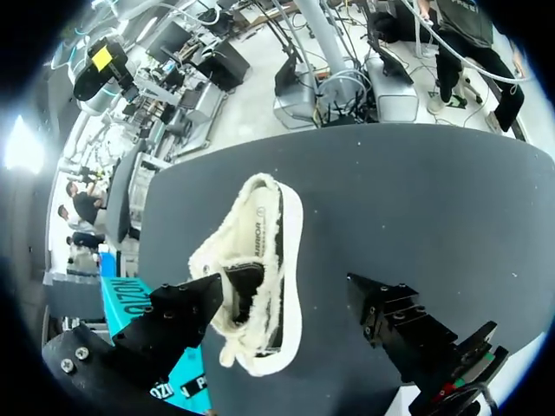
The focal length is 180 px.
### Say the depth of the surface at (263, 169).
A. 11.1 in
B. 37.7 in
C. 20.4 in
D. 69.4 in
A

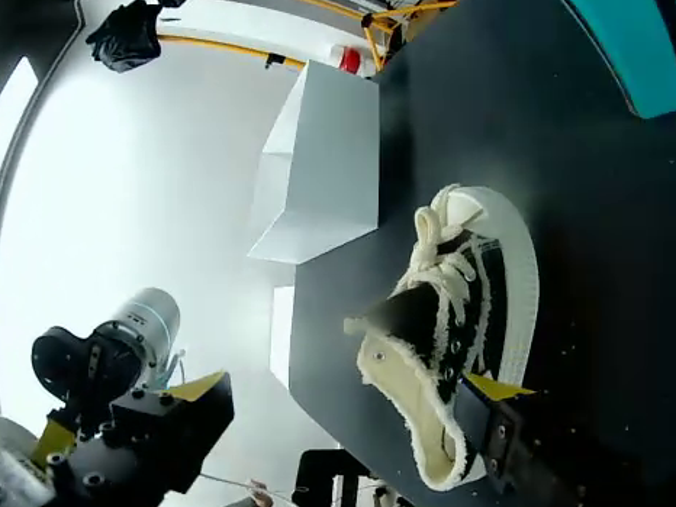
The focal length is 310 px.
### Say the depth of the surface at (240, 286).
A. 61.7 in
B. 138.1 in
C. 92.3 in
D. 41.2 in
A

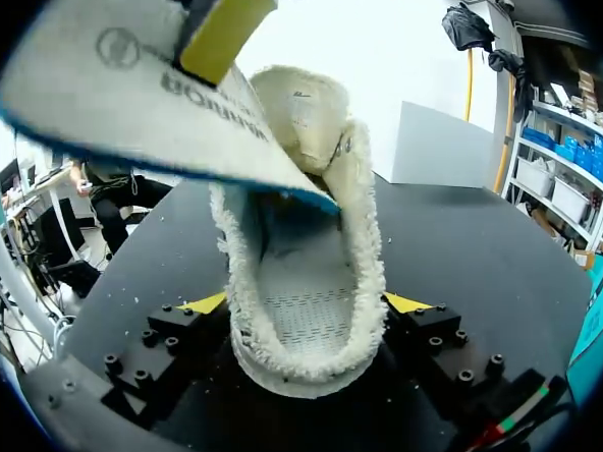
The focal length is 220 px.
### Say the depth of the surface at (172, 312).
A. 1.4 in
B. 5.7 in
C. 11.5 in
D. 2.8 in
D

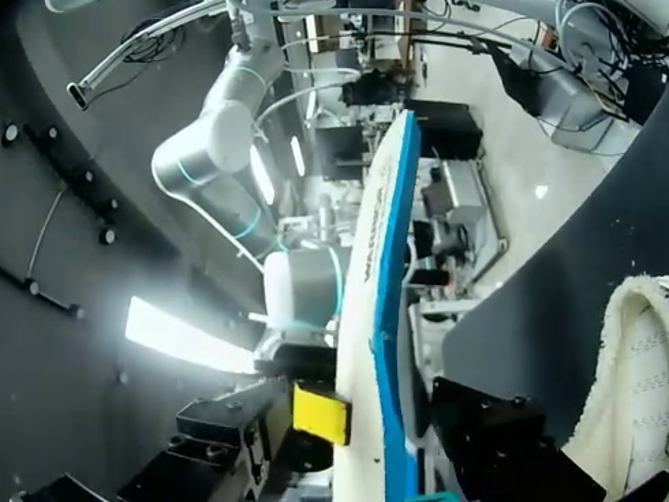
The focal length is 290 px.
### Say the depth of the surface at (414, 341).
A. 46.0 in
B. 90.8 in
A

